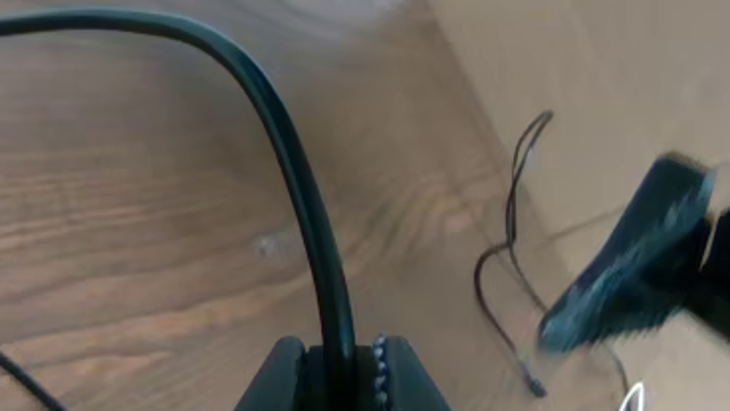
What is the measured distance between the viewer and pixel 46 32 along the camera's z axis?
0.381 meters

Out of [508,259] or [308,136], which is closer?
[308,136]

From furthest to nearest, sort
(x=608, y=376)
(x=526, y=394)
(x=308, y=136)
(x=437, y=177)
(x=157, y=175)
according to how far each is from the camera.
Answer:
(x=608, y=376), (x=437, y=177), (x=526, y=394), (x=308, y=136), (x=157, y=175)

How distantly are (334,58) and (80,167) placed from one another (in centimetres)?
33.6

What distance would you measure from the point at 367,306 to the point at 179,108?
20.9cm

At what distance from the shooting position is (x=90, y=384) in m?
0.317

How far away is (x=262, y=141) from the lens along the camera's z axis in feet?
1.636

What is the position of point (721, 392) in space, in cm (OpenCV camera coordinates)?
(42.8, 22.3, 81.0)

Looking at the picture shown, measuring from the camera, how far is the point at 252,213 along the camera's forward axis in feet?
1.500

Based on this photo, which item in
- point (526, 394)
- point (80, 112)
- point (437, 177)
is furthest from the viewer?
point (437, 177)

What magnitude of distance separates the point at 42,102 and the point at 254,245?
0.536 ft

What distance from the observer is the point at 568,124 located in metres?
0.858

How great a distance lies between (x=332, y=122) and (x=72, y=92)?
0.843 feet

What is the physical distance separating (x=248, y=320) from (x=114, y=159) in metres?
0.130

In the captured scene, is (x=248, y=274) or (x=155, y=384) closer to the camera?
(x=155, y=384)

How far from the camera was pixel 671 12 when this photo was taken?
77.5cm

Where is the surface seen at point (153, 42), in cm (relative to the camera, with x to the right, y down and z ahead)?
(-15.2, -11.7, 45.1)

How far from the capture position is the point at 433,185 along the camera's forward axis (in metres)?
0.689

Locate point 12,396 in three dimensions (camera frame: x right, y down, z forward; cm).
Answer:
(-15.6, 8.4, 28.8)

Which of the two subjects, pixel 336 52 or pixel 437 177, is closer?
pixel 336 52

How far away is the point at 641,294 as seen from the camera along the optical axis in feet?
0.768

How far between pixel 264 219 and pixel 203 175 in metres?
0.056

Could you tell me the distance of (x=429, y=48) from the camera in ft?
2.797
